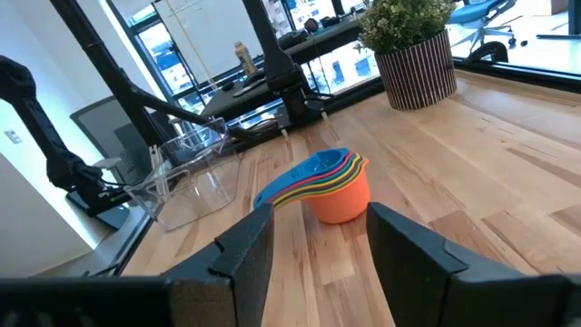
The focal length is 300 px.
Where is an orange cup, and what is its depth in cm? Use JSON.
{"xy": [338, 207], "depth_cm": 34.6}
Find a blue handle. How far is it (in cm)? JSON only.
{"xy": [325, 160], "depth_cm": 38.0}
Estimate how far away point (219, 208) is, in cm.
53.6
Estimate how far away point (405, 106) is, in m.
0.573
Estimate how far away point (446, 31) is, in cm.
50.7
